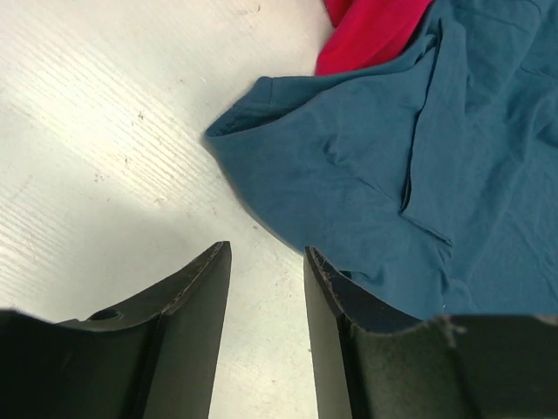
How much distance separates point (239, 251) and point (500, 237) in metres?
0.335

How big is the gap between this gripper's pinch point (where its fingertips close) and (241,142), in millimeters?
113

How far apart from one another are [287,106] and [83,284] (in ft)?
0.591

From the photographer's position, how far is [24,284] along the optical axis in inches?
7.82

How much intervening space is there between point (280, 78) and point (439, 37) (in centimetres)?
16.8

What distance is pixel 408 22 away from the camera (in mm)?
238

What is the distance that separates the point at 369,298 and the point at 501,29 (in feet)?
1.186

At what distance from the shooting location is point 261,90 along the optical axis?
0.778 feet

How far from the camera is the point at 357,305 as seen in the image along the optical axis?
0.083 metres

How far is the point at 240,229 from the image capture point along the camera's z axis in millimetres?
256

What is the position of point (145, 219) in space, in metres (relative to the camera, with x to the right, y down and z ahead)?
(-0.087, 0.004, 0.225)

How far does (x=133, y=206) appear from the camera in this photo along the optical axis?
22.1 cm

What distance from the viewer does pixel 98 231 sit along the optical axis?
0.699 feet

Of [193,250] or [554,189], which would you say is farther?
[554,189]

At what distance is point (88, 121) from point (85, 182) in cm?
3.6

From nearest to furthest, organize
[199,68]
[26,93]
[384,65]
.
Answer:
[26,93] < [199,68] < [384,65]

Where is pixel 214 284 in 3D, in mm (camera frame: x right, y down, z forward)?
(-21, 24, 115)

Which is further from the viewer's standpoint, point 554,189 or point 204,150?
point 554,189

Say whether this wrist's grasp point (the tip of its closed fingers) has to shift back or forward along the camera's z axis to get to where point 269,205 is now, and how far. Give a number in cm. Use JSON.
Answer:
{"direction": "forward", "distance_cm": 11.2}

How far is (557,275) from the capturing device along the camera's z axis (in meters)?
0.482

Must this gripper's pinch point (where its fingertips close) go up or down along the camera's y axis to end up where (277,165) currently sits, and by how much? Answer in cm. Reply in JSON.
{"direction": "up", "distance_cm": 5.3}

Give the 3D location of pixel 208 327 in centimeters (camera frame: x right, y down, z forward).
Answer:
(-2.2, 3.6, 10.8)

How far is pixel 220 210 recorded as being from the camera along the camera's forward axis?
247 millimetres

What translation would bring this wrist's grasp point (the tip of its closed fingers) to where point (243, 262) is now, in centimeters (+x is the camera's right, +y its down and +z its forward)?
(-2.0, 2.0, 11.1)

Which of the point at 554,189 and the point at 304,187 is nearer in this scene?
the point at 304,187

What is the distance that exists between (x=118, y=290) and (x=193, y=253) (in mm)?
54

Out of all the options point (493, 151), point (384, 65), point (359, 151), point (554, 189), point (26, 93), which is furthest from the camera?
point (554, 189)
